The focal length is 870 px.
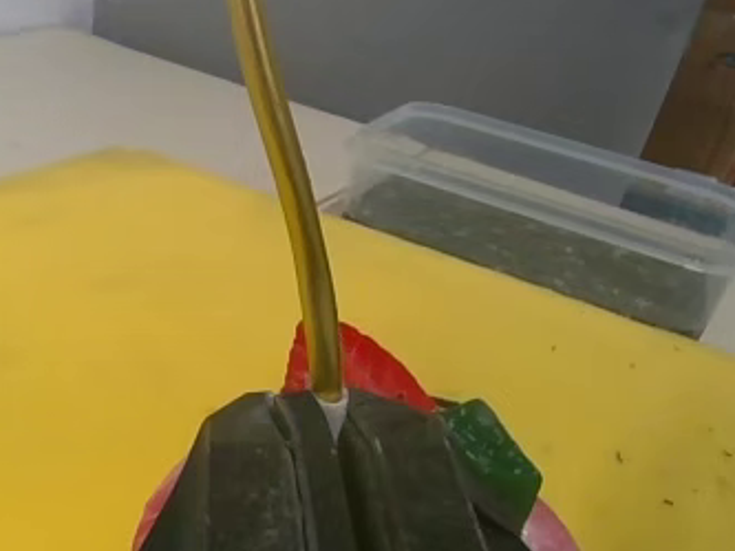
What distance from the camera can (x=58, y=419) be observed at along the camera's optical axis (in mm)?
260

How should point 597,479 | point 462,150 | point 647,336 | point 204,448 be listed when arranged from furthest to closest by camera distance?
1. point 462,150
2. point 647,336
3. point 597,479
4. point 204,448

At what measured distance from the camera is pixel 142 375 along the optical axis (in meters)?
0.29

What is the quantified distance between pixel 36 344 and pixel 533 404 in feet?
0.61

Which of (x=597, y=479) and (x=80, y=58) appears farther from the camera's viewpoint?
(x=80, y=58)

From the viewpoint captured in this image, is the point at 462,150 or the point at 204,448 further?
the point at 462,150

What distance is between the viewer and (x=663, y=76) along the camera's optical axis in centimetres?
89.8

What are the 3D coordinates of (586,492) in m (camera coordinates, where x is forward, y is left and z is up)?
(0.298, -0.072, -0.073)

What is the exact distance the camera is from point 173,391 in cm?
29.1

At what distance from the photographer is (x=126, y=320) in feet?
1.07

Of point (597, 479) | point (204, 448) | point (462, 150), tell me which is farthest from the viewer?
point (462, 150)

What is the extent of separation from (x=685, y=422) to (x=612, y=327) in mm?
82

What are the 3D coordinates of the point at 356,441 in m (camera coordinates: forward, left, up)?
(0.076, 0.001, -0.015)

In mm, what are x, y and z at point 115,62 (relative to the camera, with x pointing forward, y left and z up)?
(764, 223, 190)

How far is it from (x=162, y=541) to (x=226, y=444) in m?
0.01

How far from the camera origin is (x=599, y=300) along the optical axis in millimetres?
457

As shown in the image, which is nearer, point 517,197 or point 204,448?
point 204,448

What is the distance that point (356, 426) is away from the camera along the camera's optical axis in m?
0.08

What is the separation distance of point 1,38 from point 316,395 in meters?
0.78

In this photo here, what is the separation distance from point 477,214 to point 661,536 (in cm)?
21.2

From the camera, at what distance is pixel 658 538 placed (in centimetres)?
28.4

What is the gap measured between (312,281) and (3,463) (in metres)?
0.18

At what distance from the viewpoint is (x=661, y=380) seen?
0.39m
